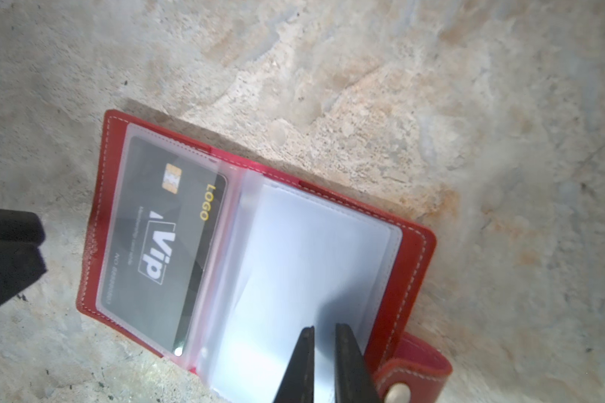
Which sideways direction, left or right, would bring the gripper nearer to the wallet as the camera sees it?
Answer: Left.
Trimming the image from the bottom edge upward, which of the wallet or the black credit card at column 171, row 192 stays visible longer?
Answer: The black credit card.
